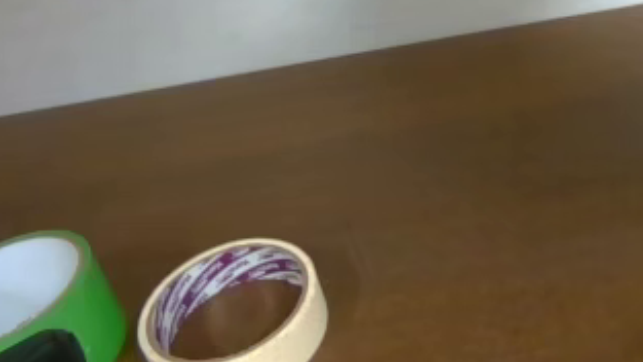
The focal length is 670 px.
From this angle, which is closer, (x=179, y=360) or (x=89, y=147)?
(x=179, y=360)

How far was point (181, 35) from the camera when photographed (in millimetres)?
630

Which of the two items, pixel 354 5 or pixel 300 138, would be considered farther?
pixel 354 5

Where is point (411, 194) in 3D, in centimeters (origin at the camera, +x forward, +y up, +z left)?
(42.0, -0.8, -5.8)

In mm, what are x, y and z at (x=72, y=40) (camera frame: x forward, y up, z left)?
(643, 131, 226)

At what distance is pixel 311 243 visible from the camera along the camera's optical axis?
1.333ft

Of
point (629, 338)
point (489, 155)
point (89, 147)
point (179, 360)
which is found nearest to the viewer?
point (629, 338)

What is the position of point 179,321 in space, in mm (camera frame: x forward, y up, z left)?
(369, -73, 72)

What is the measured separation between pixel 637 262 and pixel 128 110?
471 millimetres

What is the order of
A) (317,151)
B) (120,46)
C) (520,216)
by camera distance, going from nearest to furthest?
(520,216)
(317,151)
(120,46)

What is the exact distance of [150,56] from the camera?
2.115 feet

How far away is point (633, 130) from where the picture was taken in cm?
41.2

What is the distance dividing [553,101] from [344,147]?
157mm

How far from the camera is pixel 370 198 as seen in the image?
0.428 m

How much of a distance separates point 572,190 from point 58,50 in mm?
492

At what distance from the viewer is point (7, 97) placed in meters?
0.686

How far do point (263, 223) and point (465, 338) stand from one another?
166mm

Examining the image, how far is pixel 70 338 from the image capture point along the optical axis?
0.101 meters

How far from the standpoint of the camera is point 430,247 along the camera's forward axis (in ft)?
1.228

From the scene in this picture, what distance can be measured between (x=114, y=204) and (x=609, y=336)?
0.349 meters

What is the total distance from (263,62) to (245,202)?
0.714 ft

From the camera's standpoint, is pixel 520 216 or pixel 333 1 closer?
pixel 520 216

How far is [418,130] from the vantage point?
1.575ft
